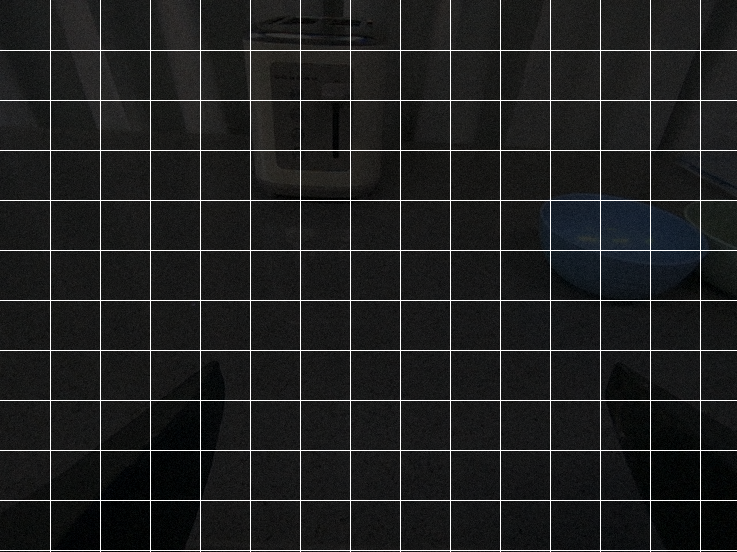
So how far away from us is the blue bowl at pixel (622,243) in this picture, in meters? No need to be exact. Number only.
0.44

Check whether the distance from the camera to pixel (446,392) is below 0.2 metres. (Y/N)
N.

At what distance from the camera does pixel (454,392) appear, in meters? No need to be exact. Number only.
0.30

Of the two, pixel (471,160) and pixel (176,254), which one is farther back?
pixel (471,160)

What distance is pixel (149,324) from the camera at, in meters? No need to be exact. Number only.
0.34

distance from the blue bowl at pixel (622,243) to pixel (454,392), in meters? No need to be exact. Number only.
0.26

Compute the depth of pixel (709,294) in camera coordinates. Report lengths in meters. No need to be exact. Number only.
0.41

